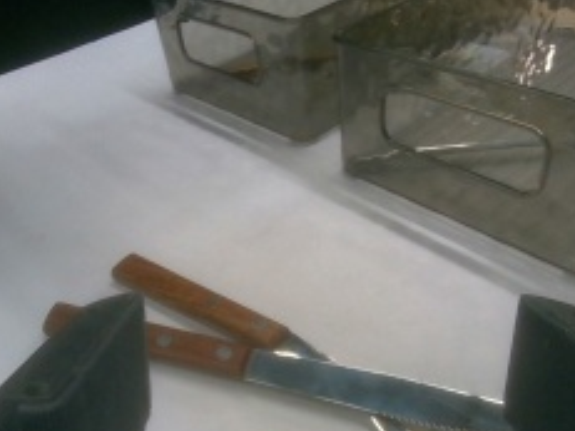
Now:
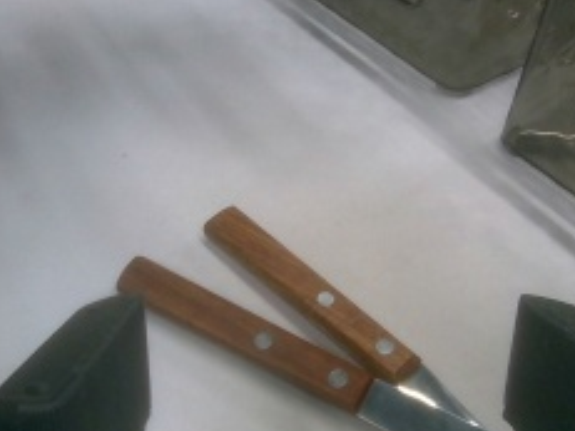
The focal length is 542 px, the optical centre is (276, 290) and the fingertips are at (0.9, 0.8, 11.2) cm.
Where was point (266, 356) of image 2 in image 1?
[167, 351]
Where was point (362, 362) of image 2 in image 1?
[242, 339]
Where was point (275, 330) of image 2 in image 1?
[171, 331]
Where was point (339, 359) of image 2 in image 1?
[224, 341]
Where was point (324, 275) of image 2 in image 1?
[210, 287]
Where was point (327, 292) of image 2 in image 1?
[212, 297]
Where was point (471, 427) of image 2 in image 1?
[331, 366]
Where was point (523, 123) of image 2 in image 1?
[357, 153]
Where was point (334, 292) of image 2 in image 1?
[218, 296]
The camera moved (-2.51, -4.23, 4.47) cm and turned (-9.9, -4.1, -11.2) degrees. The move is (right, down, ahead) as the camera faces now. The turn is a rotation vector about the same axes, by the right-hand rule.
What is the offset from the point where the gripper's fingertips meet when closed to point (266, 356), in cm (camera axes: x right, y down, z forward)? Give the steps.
In image 1: (167, 351)
Lens distortion: small
Without the rotation = (167, 351) rotated by (9.9, 4.1, 11.2) degrees = (206, 239)
Parallax in y = 239 - 356 = -117 px
Pixels from centre = 239 - 290 = -51 px
Depth = (focal length * move down - pixels from centre * move ahead) / parallax = (542 * (-4.23) - (-51) * 4.47) / (-117) = (-2292.66 - (-227.97)) / (-117) = -2064.69 / (-117) = 17.6 cm
Right of the camera = (x - centre x) * depth / focal length = (266 - 276) * 17.6 / 542 = -0.3 cm
Down from the camera = (y - centre y) * depth / focal length = (356 - 290) * 17.6 / 542 = 2.1 cm
Offset = (right, down, depth) - fingertips = (-0.3, 2.1, 17.6) - (0.9, 0.8, 11.2) = (-1.2, 1.3, 6.4) cm
Would the fingertips close on that exact spot? no
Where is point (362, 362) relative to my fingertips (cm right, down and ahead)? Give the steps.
In image 1: (242, 339)
Lens distortion: small
Without the rotation = (242, 339) rotated by (9.9, 4.1, 11.2) degrees = (281, 242)
Parallax in y = 242 - 362 = -120 px
Pixels from centre = 242 - 290 = -48 px
Depth = (focal length * move down - pixels from centre * move ahead) / parallax = (542 * (-4.23) - (-48) * 4.47) / (-120) = (-2292.66 - (-214.56)) / (-120) = -2078.1 / (-120) = 17.3 cm
Right of the camera = (x - centre x) * depth / focal length = (362 - 276) * 17.3 / 542 = 2.7 cm
Down from the camera = (y - centre y) * depth / focal length = (362 - 290) * 17.3 / 542 = 2.3 cm
Offset = (right, down, depth) - fingertips = (2.7, 2.3, 17.3) - (0.9, 0.8, 11.2) = (1.8, 1.5, 6.1) cm
Would the fingertips close on that exact spot? no
